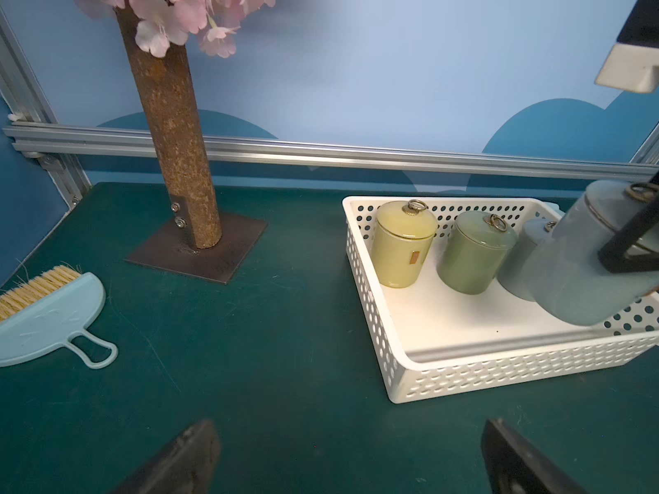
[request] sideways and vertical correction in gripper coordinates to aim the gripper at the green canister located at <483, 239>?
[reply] 6.4 inches right / 1.4 inches down.
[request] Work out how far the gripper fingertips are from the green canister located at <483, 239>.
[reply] About 11.9 inches.
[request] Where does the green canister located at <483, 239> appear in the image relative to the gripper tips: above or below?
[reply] Above.
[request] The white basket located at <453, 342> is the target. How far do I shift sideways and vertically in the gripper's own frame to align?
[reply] 4.8 inches right / 5.2 inches down.
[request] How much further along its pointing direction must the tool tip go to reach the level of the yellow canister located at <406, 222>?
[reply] About 10.2 inches.
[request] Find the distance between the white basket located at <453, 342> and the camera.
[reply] About 12.9 inches.
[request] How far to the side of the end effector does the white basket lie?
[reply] 4.8 inches right.
